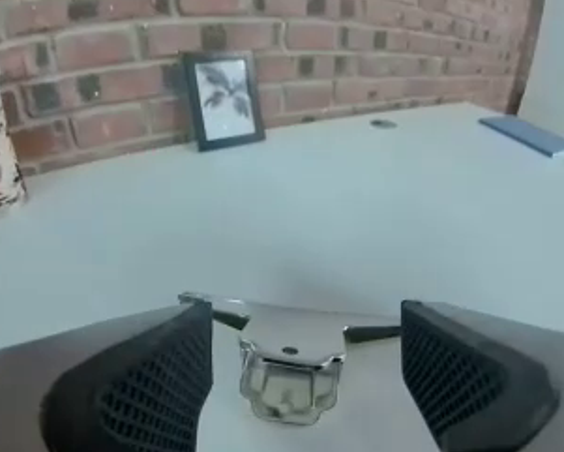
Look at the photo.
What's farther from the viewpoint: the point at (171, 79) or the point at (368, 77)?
The point at (368, 77)
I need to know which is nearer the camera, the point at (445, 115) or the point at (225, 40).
The point at (225, 40)
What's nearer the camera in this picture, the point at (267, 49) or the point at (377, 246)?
The point at (377, 246)
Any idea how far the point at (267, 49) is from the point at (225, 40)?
Approximately 75 mm
